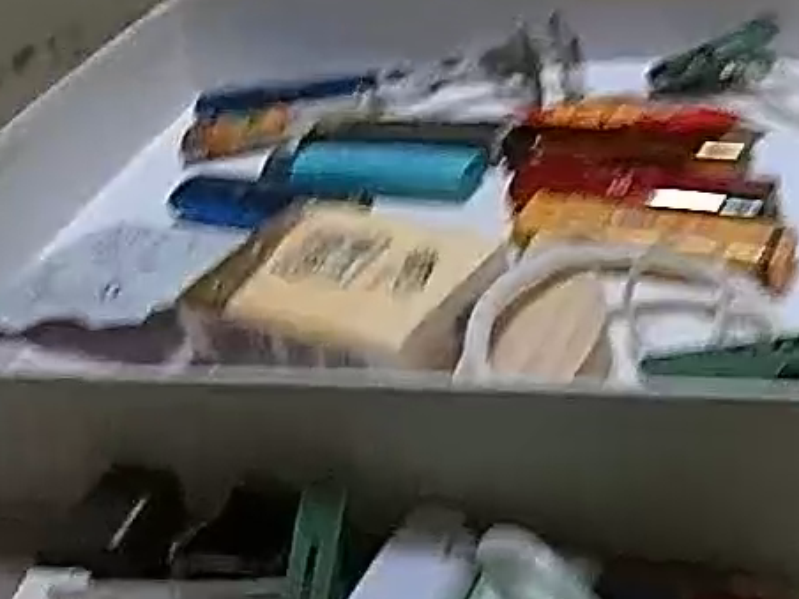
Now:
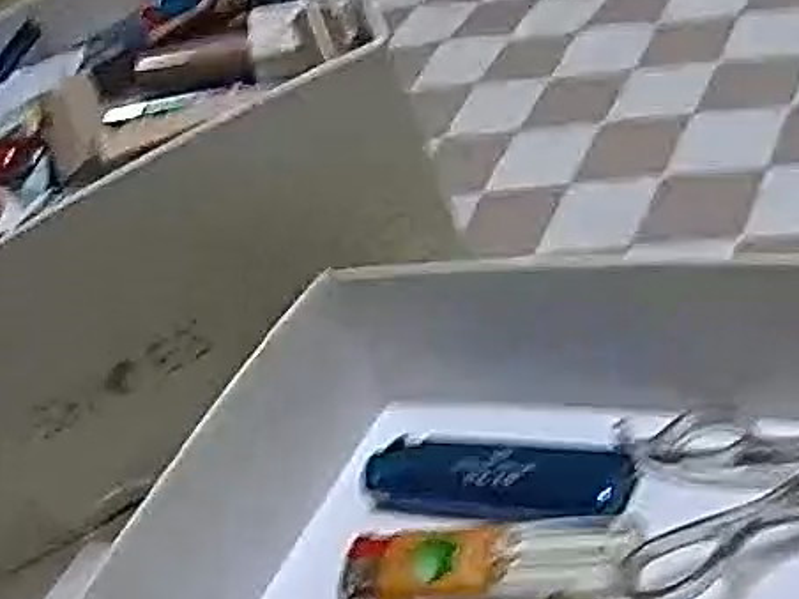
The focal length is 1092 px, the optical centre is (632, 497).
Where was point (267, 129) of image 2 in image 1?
out of view
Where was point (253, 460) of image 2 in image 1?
[124, 87]
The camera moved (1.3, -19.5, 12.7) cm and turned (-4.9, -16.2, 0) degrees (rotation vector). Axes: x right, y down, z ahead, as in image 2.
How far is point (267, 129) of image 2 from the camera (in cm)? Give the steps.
Same point in image 1: out of view, so can't triangulate
Depth by eye ≈ 29.0 cm
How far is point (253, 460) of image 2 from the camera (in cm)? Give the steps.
Same point in image 1: (124, 87)
Lens distortion: too large to triangulate
Depth by eye ≈ 29.6 cm
